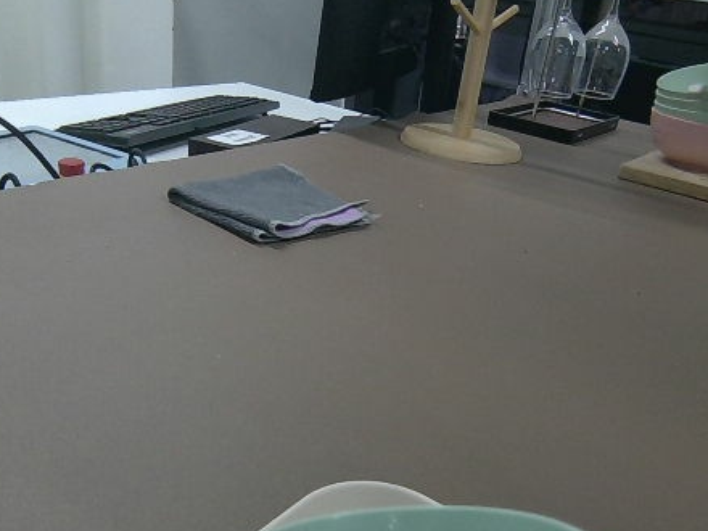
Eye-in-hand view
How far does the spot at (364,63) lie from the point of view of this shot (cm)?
104.8
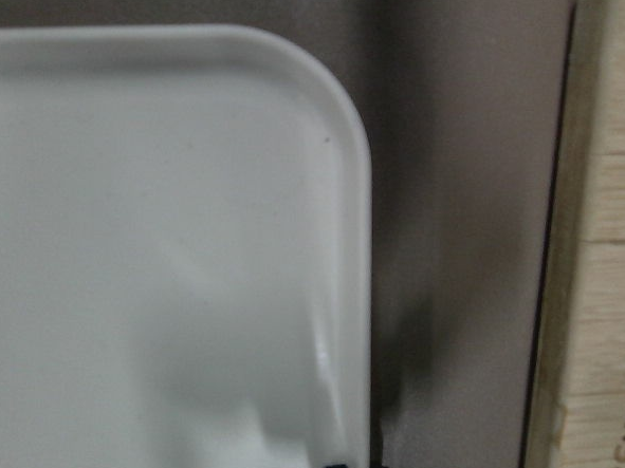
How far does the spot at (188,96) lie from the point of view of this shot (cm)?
12.8
